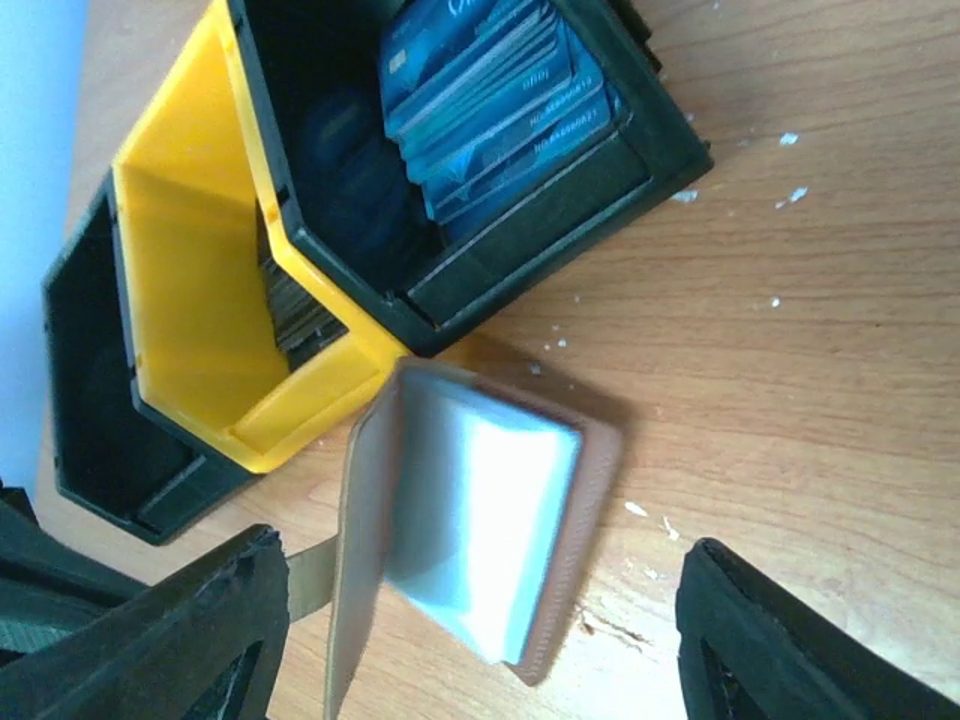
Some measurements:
how far do the fingers have to go forward to get to the tray seen at (173, 225) 23.3 cm
do i go right to grab the tray seen at (173, 225)? no
